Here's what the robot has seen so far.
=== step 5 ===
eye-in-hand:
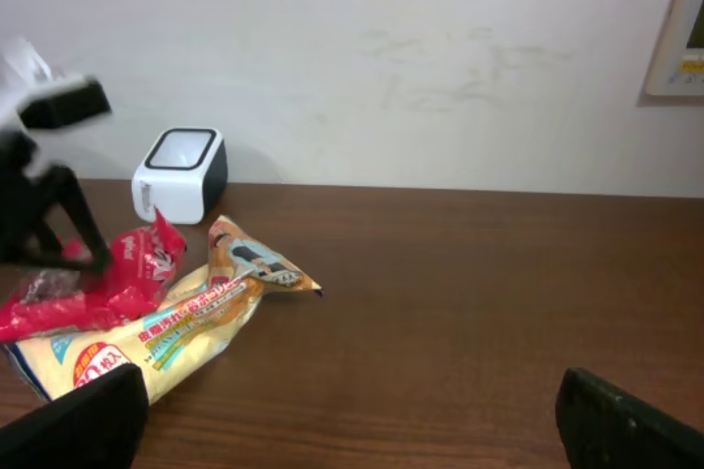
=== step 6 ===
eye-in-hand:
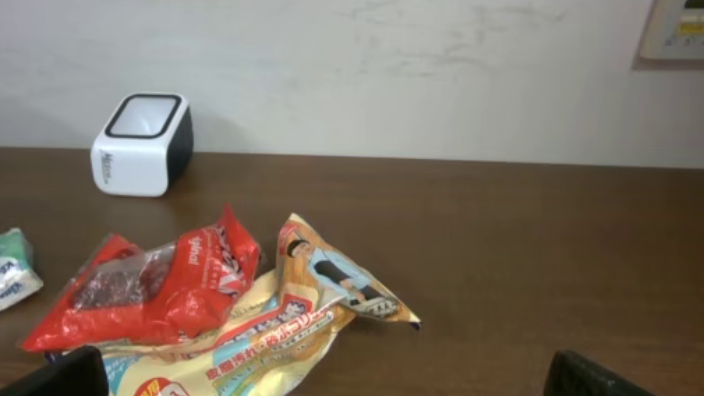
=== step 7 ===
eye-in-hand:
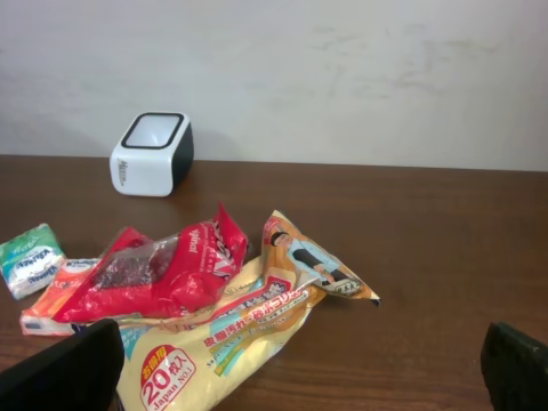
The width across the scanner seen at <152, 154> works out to 12 centimetres.
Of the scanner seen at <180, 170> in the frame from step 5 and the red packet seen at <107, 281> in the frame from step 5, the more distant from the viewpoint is the scanner.
